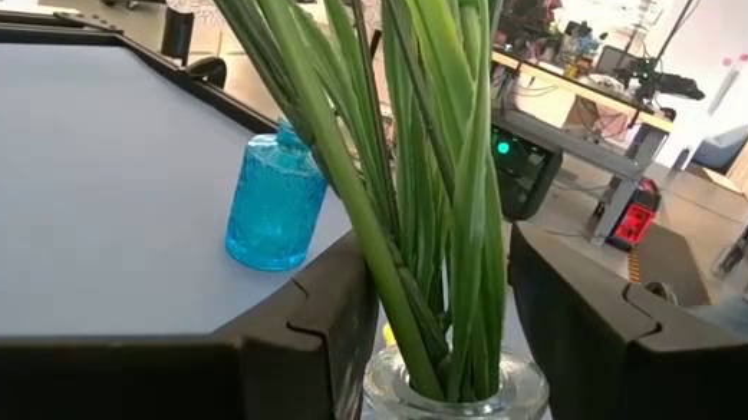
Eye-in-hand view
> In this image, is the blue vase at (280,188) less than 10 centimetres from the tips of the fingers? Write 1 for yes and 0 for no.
0
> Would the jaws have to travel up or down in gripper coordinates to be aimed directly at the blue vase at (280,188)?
down
